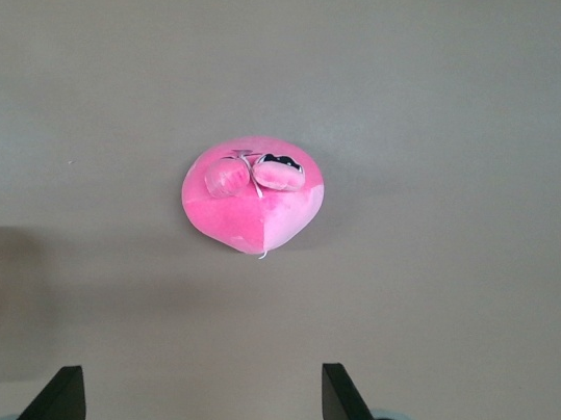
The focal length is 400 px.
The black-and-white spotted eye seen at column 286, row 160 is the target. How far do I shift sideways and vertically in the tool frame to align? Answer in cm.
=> right by 7.6 cm and up by 9.7 cm
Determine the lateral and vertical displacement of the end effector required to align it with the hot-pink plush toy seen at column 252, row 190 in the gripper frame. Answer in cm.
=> right by 3.8 cm and up by 6.3 cm
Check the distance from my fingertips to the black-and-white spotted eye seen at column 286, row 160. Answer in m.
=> around 0.320 m
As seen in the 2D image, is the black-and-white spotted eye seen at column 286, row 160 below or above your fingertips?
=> above
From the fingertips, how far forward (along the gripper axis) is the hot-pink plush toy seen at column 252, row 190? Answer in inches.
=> around 11.8 in
